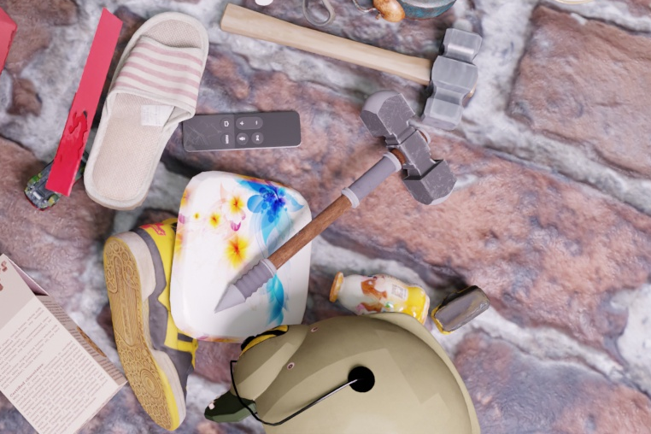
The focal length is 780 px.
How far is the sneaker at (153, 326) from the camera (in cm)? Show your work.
Edge pixels: (137, 227), (171, 430)
Actual size parallel to the image plane ~ 23.5 cm
Size in the image = sqrt((171 - 137)**2 + (430 - 227)**2) = 206 px
Distance from the camera = focal length * actual size / size in the image = 780 * 23.5 / 206 = 89.0 cm
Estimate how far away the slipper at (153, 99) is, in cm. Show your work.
Edge pixels: (178, 12), (116, 209)
Actual size parallel to the image plane ~ 25.2 cm
Size in the image = sqrt((178 - 116)**2 + (209 - 12)**2) = 207 px
Distance from the camera = focal length * actual size / size in the image = 780 * 25.2 / 207 = 95.0 cm
